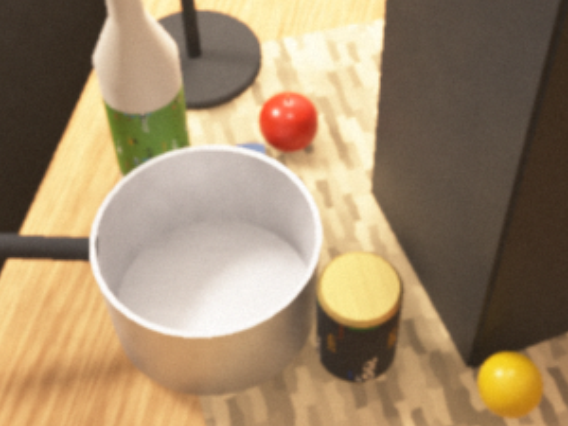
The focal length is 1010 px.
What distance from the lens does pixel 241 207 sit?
3.306ft

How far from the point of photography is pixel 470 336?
2.930 ft

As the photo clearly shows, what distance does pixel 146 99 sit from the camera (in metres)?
0.908

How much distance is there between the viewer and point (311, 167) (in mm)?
1071

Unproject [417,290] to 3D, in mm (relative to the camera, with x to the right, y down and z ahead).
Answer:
(129, 75, 980)

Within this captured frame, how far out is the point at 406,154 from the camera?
2.967 feet

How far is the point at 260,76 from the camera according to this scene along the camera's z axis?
1.151 m

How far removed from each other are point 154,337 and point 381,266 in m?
0.200

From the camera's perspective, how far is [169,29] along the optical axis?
117.9cm

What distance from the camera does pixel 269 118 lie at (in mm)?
1044

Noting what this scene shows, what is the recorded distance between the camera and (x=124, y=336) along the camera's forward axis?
2.941ft

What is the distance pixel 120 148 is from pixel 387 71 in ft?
0.899

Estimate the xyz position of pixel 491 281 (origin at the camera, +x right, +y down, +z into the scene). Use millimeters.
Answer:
(167, 55, 812)

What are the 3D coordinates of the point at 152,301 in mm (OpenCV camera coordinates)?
(-126, 85, 975)
